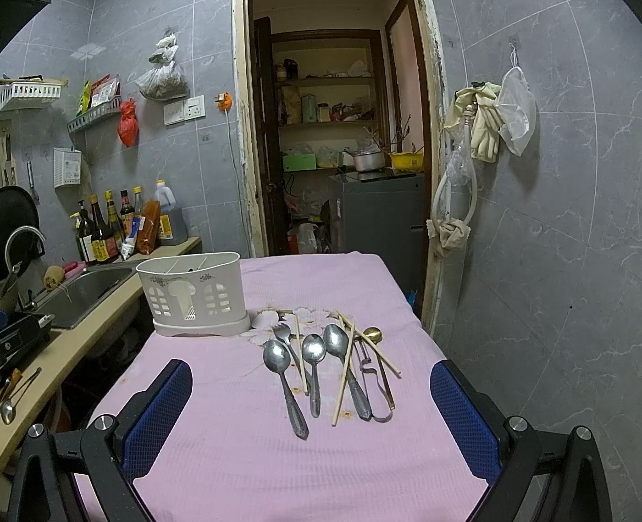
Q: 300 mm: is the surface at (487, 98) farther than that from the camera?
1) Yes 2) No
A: 1
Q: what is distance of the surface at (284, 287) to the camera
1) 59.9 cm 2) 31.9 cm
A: 1
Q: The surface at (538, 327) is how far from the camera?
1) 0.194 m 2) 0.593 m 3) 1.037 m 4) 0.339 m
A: 2
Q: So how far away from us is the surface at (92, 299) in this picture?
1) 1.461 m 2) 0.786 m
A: 2
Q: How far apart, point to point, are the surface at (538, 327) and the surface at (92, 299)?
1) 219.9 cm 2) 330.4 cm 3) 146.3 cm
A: 3
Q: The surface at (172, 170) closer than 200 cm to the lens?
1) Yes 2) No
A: 1
